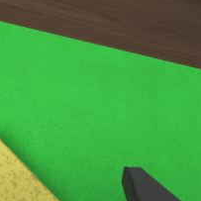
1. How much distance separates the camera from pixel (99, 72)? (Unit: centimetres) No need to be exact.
33 cm
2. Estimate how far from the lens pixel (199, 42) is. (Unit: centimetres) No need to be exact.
151 cm
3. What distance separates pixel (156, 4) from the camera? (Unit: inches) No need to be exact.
60 in
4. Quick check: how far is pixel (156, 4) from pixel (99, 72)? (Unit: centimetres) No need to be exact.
129 cm
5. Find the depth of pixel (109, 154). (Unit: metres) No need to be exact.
0.29 m
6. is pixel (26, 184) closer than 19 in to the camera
yes
